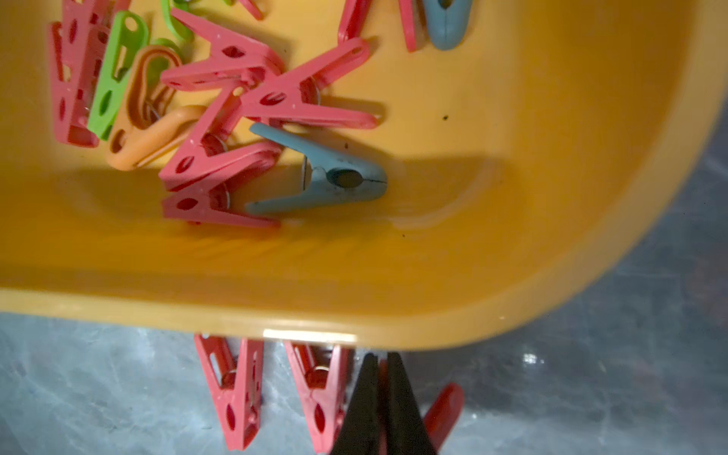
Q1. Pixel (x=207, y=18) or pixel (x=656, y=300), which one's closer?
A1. Pixel (x=656, y=300).

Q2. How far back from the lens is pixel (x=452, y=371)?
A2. 0.105 meters.

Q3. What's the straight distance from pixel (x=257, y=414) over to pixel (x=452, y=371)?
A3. 0.093 meters.

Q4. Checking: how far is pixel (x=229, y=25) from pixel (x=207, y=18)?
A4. 0.012 meters.

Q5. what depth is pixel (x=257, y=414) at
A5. 0.120 meters.

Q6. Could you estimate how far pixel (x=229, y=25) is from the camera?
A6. 0.114 meters.

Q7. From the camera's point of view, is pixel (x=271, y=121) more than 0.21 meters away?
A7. Nope.

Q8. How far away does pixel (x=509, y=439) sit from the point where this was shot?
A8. 0.103 meters.

